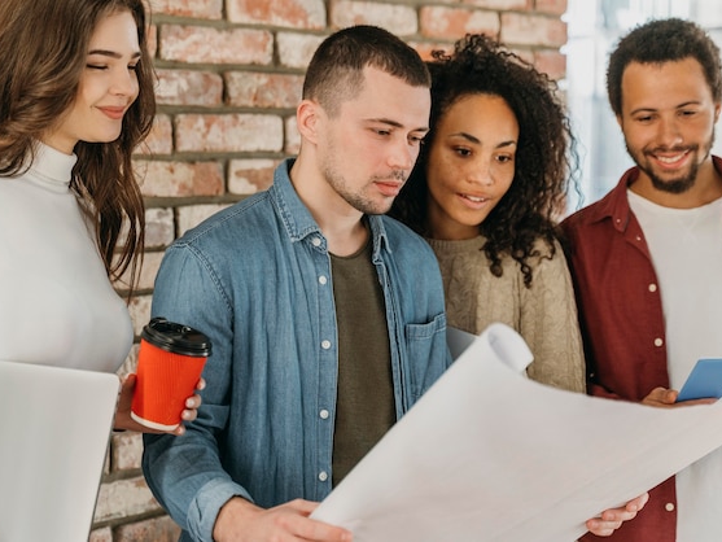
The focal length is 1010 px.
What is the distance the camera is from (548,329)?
1.80 metres

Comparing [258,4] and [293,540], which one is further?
[258,4]

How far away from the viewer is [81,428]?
1234 mm

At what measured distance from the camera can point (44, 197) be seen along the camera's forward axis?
141 centimetres

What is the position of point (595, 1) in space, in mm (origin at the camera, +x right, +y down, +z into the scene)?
(937, -1074, 4033)

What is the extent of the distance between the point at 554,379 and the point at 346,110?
0.62 meters

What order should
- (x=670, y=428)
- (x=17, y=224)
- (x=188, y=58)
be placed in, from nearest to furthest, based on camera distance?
(x=670, y=428)
(x=17, y=224)
(x=188, y=58)

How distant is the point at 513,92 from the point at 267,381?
2.48ft

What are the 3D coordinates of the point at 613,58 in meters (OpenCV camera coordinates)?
(0.52, -0.44, 2.07)

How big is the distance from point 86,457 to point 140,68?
23.5 inches

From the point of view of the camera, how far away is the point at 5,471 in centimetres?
124

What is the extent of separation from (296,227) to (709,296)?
852 mm

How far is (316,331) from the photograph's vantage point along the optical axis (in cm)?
149

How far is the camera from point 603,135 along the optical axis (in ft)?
13.4

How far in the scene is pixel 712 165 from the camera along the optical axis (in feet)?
6.56

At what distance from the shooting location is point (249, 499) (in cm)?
127

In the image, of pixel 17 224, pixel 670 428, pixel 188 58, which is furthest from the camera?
pixel 188 58

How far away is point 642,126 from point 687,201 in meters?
0.17

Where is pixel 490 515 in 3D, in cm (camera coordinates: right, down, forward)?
(15, 28, 114)

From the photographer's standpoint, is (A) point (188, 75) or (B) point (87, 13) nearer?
(B) point (87, 13)

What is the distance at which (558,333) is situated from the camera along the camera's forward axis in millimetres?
1795

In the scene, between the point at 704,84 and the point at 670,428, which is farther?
the point at 704,84

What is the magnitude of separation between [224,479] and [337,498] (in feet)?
0.97
